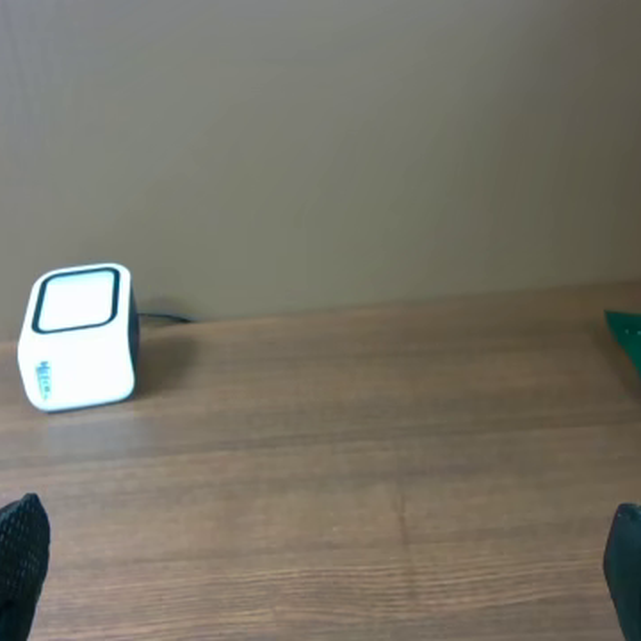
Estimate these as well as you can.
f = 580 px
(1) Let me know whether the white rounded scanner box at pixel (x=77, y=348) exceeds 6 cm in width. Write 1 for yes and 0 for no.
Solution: 1
